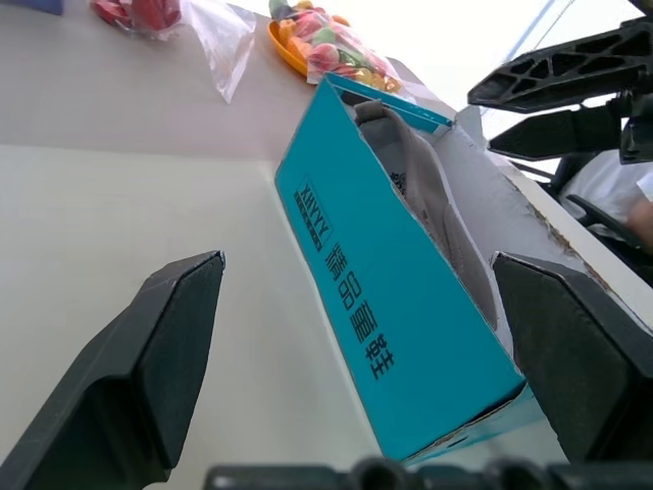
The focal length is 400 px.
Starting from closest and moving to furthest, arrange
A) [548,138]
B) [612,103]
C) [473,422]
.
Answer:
[473,422] < [612,103] < [548,138]

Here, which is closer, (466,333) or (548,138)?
(466,333)

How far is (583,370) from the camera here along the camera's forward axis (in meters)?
0.068

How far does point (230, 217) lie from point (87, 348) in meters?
0.200

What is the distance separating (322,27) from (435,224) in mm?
390

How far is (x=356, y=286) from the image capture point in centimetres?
21.7

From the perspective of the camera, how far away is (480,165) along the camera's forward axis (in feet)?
0.957

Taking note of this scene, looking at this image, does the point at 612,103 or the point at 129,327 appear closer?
the point at 129,327

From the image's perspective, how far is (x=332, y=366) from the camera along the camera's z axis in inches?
8.44

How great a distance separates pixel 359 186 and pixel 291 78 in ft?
0.990

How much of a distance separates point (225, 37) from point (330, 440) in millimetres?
366

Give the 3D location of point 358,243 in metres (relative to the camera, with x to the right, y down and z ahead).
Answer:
(0.018, -0.002, 0.217)

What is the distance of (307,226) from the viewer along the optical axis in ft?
0.849

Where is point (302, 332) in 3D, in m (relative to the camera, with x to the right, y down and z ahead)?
(-0.013, 0.047, 0.222)

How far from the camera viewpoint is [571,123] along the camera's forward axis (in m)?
0.213

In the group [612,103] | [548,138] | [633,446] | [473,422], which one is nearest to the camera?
[633,446]

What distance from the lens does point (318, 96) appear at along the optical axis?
0.841 ft

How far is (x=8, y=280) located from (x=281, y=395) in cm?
12.9

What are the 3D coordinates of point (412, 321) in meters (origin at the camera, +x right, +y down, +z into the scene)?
(0.039, 0.034, 0.182)

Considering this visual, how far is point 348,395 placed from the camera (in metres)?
0.207

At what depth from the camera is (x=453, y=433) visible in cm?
15.9

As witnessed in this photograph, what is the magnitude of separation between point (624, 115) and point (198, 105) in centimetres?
29.4

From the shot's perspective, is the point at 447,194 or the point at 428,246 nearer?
the point at 428,246
